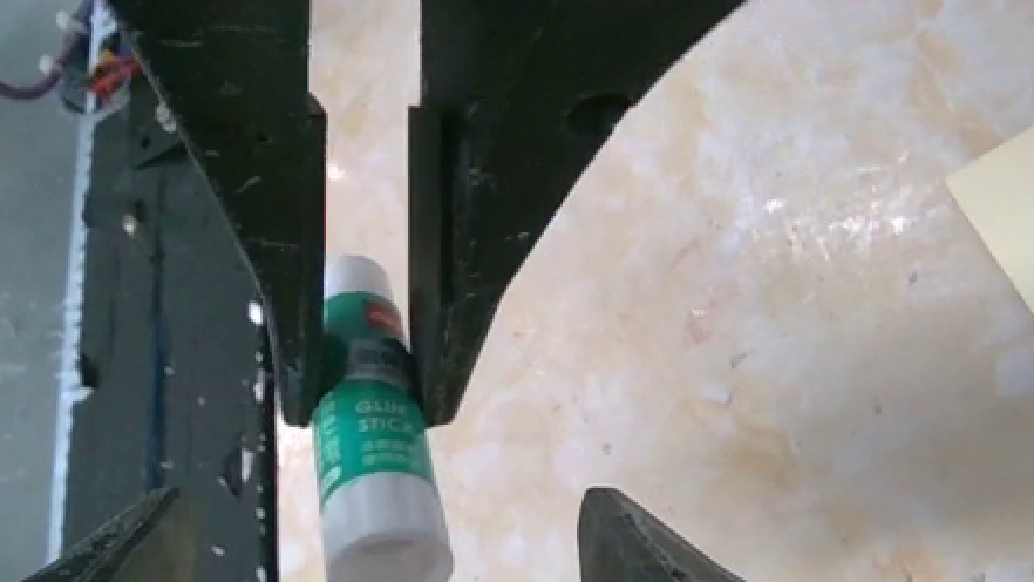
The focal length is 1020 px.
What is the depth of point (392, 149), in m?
0.396
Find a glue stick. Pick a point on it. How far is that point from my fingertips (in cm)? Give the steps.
Where the fingertips would meet: at (386, 511), depth ≈ 14.9 cm
Glue stick: at (388, 562), depth ≈ 15.1 cm
Ahead = object depth - fingertip depth = 15.1 - 14.9 = 0.2 cm
Right of the fingertips ≈ 0.0 cm
Down from the fingertips ≈ 0.8 cm
Straight-line distance = √(ahead² + right² + down²) = √(0.2² + 0.0² + 0.8²) = 0.8 cm
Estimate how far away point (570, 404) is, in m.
0.317
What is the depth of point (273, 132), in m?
0.118
